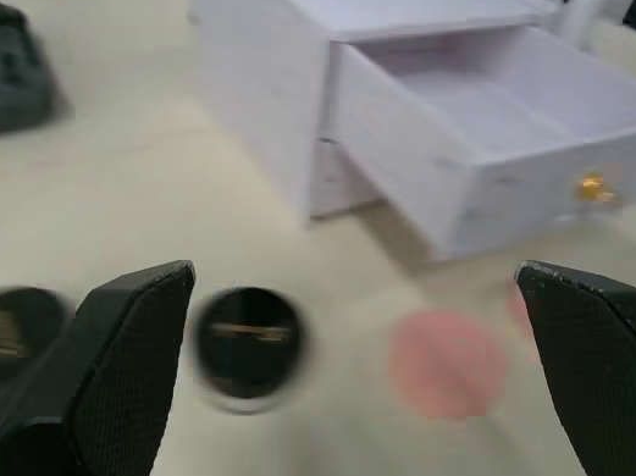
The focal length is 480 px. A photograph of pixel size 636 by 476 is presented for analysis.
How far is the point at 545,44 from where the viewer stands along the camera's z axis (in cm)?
27.7

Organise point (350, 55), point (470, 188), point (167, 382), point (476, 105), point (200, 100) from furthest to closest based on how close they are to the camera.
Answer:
point (200, 100) → point (476, 105) → point (350, 55) → point (470, 188) → point (167, 382)

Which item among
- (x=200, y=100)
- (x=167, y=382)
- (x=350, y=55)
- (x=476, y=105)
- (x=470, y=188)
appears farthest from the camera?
(x=200, y=100)

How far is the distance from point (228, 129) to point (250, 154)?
35mm

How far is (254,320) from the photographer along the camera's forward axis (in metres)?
0.211

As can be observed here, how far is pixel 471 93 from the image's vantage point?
29.2cm

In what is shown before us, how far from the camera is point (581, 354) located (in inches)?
3.14

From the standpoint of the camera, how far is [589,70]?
257 mm

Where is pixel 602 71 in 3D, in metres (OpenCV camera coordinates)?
(0.149, -0.087, 0.252)

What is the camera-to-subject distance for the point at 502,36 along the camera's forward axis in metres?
0.296

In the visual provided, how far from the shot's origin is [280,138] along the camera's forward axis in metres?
0.283

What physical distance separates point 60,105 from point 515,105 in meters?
0.342

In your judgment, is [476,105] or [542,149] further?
[476,105]

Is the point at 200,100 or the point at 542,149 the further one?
the point at 200,100

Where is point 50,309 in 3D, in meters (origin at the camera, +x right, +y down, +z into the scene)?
(-0.116, 0.031, 0.204)

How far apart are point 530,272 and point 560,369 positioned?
0.064 feet

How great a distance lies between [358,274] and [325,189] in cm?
5.2

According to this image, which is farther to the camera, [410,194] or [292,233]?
[292,233]

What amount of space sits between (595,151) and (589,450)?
0.493 ft

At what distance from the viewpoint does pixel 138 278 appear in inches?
3.25

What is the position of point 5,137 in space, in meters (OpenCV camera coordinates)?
(-0.227, -0.073, 0.341)

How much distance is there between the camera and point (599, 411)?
74 mm

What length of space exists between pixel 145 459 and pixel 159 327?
0.067 feet
